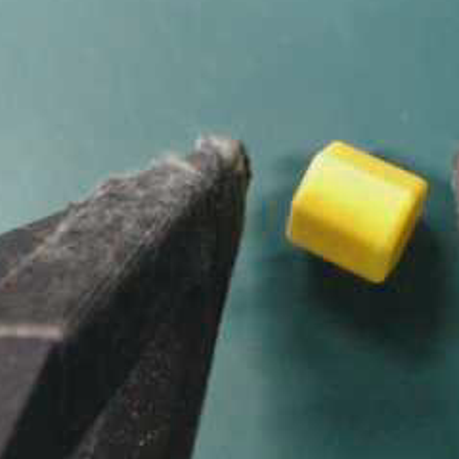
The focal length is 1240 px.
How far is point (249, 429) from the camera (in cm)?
17.2
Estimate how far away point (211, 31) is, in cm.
18.7
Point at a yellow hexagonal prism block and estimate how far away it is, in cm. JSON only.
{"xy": [356, 209], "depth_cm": 16.2}
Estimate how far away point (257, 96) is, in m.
0.18
